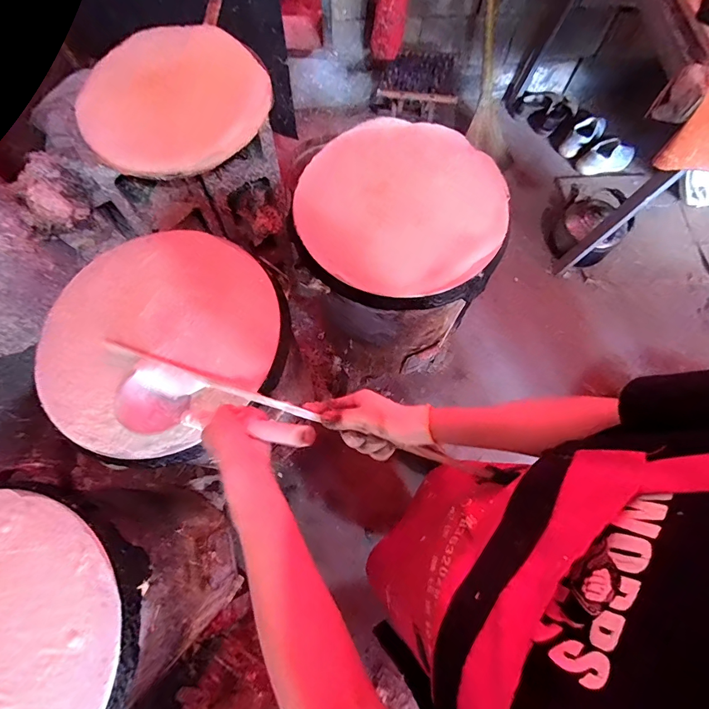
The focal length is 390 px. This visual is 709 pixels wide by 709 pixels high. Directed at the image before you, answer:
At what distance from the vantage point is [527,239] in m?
1.740

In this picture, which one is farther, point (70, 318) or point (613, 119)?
point (613, 119)

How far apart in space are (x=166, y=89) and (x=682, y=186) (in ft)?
6.646

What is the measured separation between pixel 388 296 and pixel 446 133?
0.358m

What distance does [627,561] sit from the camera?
23.0 cm

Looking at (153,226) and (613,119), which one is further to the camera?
(613,119)

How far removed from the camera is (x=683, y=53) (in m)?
0.910

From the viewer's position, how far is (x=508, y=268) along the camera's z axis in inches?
64.67

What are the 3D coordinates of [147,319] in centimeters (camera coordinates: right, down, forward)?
(-32.3, -5.5, 61.3)

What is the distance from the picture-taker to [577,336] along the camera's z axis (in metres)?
1.575

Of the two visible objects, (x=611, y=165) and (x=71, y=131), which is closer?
(x=71, y=131)

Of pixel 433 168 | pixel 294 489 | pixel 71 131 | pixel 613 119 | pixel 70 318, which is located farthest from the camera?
pixel 613 119

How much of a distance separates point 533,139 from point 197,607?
2219mm

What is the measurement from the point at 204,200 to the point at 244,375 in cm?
63.7

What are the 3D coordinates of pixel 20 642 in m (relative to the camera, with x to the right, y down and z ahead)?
(-0.409, 0.353, 0.479)

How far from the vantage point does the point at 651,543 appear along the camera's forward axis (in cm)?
22.6

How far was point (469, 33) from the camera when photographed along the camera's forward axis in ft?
5.355

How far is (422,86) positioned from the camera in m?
1.653

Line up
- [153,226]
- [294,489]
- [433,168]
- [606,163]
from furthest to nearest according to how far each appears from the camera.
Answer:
[606,163]
[294,489]
[153,226]
[433,168]

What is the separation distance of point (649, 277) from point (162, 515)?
1.984 meters

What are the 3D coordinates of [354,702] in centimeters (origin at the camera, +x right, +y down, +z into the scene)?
(0.0, 24.7, 27.8)

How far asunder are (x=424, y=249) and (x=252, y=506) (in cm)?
51.3

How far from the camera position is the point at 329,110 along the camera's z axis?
6.231ft
